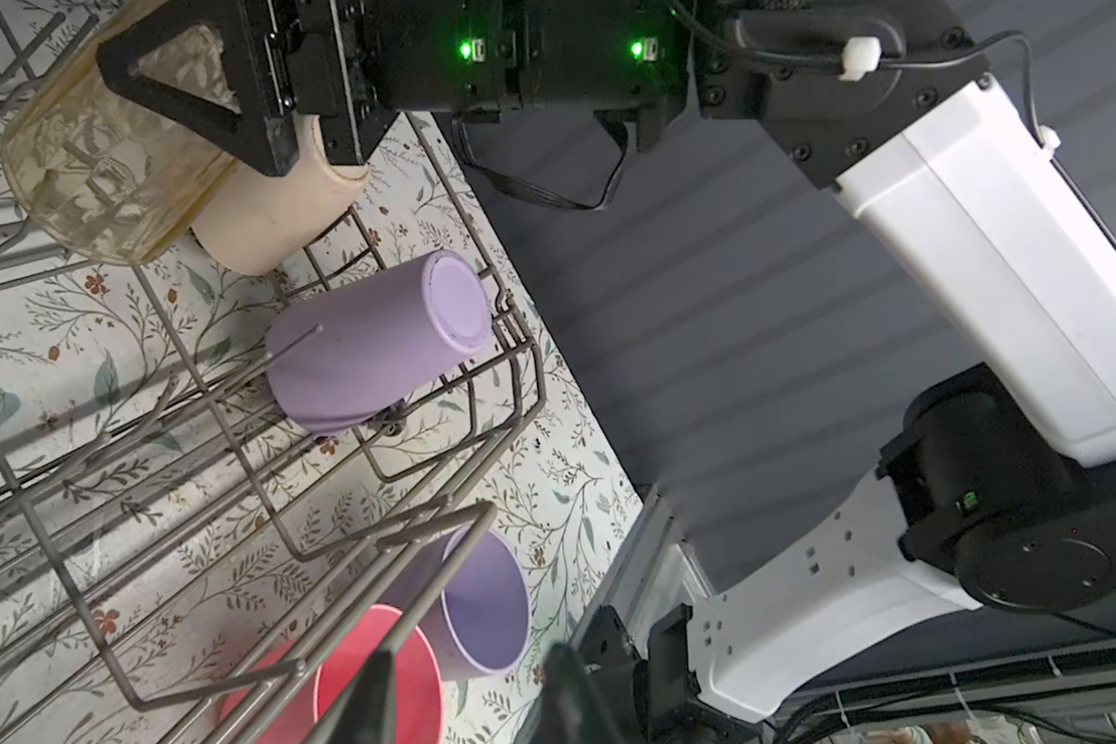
Query: Which edge should a side-to-side scan start from, right or left, if the beige plastic tumbler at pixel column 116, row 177 is meant to come after the smaller-looking lilac cup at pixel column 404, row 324?
a) right b) left
Result: a) right
Query: A crop window starts centred on the image; to bring it closer to the beige plastic tumbler, should it slide left or right?
a) left b) right
Result: a) left
